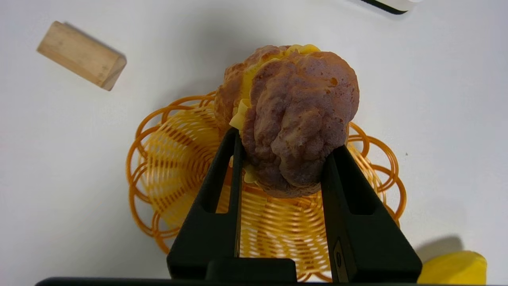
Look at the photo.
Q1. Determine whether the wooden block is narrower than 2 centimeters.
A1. Nope.

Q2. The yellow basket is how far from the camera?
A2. 18.5 centimeters.

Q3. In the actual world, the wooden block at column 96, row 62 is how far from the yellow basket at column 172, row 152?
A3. 10.5 centimeters.

